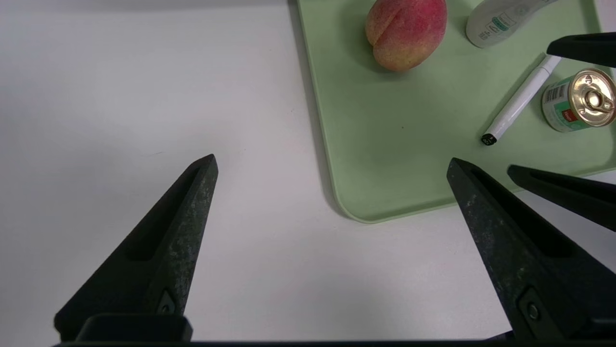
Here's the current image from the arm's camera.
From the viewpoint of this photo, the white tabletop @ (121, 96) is 26.1 cm away.
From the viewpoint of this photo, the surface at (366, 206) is 29.7 cm away.
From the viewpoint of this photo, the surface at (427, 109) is 32.4 cm away.
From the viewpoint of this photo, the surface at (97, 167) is 25.0 cm away.
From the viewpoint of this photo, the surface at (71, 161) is 24.7 cm away.
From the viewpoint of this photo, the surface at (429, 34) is 26.1 cm away.
